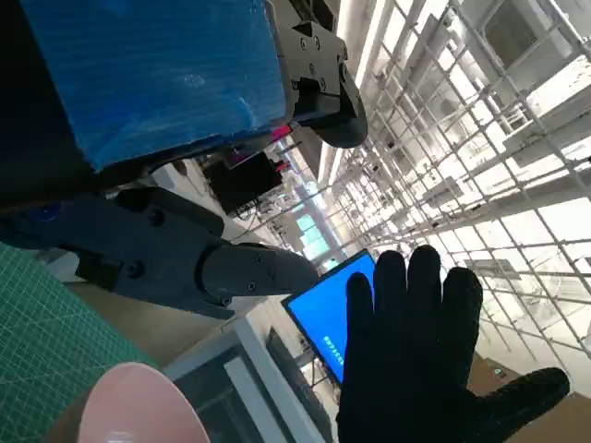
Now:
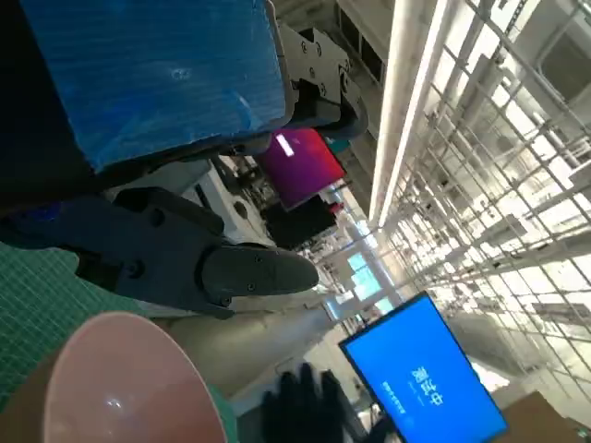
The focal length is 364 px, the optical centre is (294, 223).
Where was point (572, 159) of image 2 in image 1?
[506, 124]
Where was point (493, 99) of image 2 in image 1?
[439, 61]
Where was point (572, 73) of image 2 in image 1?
[512, 39]
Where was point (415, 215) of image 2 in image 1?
[362, 177]
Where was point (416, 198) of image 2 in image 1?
[364, 160]
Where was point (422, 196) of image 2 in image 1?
[369, 157]
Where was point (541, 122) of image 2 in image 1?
[481, 87]
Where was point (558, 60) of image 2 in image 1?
[500, 25]
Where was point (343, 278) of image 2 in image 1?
[292, 238]
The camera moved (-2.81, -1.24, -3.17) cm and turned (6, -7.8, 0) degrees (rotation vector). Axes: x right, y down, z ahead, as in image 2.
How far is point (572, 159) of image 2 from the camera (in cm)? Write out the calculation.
In image 1: (506, 124)
Lens distortion: small
Corrected for the turn = (506, 124) rotated by (-6, 7.8, 0) degrees = (572, 157)
Disparity in y = 157 - 159 = -2 px, too small to triangulate
Estimated depth ≈ 285.4 cm
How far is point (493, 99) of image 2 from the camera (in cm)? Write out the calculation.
In image 1: (439, 61)
Lens distortion: small
Corrected for the turn = (439, 61) rotated by (-6, 7.8, 0) degrees = (493, 96)
Disparity in y = 96 - 99 = -3 px, too small to triangulate
Estimated depth ≈ 327.8 cm
